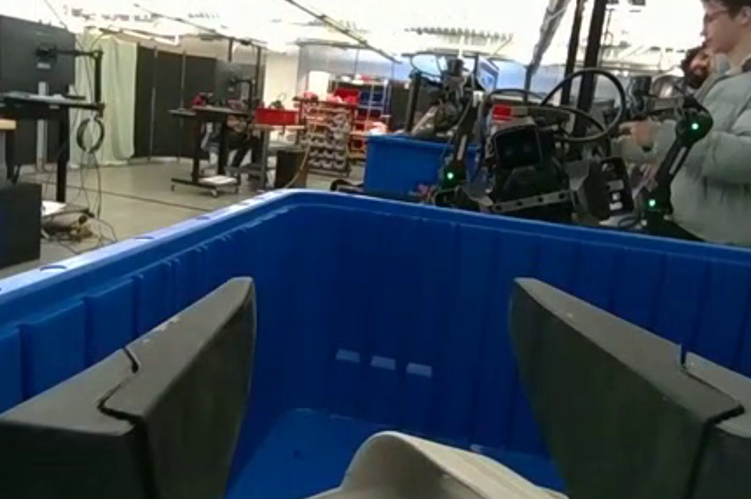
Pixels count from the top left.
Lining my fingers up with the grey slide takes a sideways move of 1.0 in right.
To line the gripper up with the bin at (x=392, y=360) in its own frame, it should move 1.3 in right and 9.4 in down.
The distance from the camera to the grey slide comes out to 10.4 in.
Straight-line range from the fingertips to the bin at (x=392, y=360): 16.1 in.
